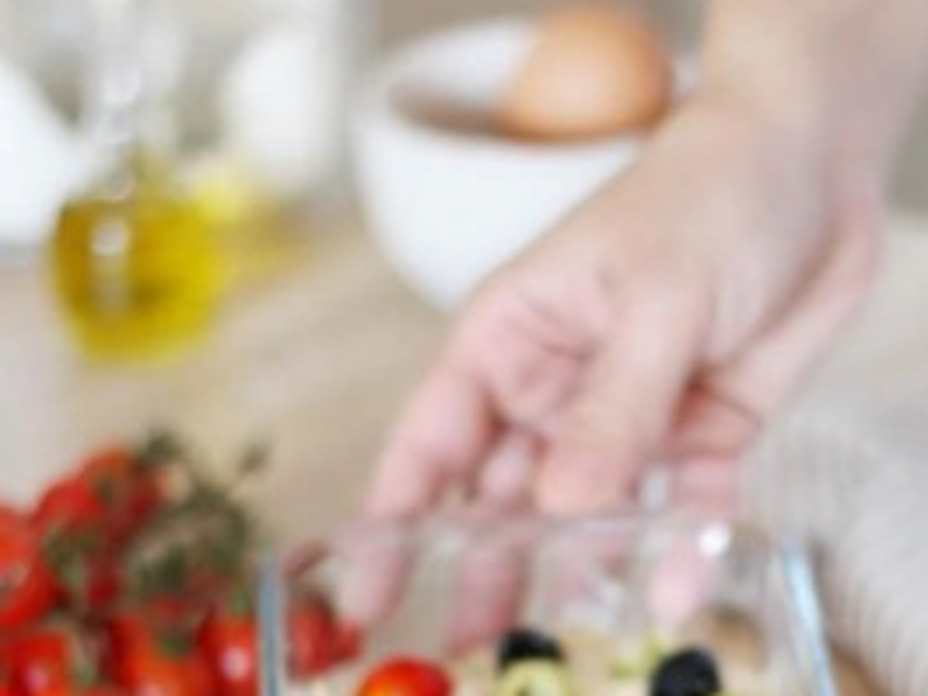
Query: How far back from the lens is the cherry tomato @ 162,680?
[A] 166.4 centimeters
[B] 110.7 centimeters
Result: B
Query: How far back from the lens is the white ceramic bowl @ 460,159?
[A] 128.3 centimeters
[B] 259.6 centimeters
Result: A
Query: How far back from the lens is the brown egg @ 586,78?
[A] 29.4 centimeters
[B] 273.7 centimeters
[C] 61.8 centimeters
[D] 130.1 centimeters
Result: D
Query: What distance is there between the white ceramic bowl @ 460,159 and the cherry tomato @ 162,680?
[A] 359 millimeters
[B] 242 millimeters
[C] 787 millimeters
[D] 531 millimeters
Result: B
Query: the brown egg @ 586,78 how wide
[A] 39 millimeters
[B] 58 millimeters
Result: A
